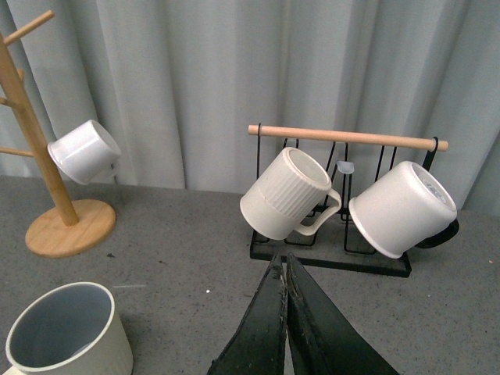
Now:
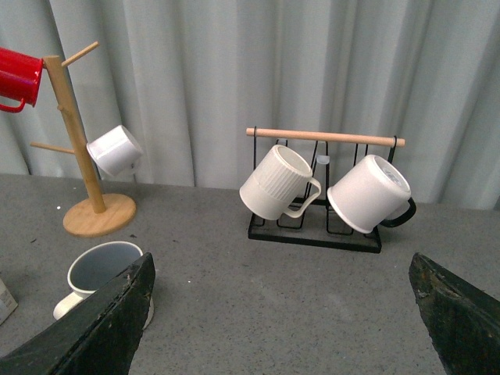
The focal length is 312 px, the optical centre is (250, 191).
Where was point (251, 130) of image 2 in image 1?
[255, 127]
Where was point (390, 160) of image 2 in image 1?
[427, 167]
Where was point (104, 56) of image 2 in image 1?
[70, 34]
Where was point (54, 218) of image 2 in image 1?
[15, 231]
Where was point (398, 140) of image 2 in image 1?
[440, 142]
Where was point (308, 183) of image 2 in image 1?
[326, 196]
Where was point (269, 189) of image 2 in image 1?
[278, 204]
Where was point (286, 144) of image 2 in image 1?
[297, 145]
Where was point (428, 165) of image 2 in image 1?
[459, 166]
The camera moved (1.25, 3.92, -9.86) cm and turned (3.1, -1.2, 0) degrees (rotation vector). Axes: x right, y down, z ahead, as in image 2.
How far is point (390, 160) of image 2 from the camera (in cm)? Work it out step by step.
Same point in image 1: (427, 167)
Lens distortion: small
With the camera's turn undone = (427, 167) rotated by (-3.1, 1.2, 0) degrees = (435, 184)
Shift in x = 435 − 390 = 45 px
Pixels from centre = 435 − 250 = 185 px
Depth = (focal length × move right − pixels from centre × move ahead) ÷ shift = (312 × 1.25 − 185 × (-9.86)) ÷ 45 = (390 − (-1824.1)) ÷ 45 = 2214.1 ÷ 45 = 49.2 cm
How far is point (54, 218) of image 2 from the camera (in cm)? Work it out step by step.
Same point in image 1: (15, 231)
Lens distortion: small
With the camera's turn undone = (15, 231) rotated by (-3.1, 1.2, 0) degrees = (23, 248)
Shift in x = 23 − 54 = -31 px
Pixels from centre = 23 − 250 = -227 px
Depth = (focal length × move right − pixels from centre × move ahead) ÷ shift = (312 × 1.25 − (-227) × (-9.86)) ÷ (-31) = (390 − 2238.22) ÷ (-31) = -1848.22 ÷ (-31) = 59.6 cm
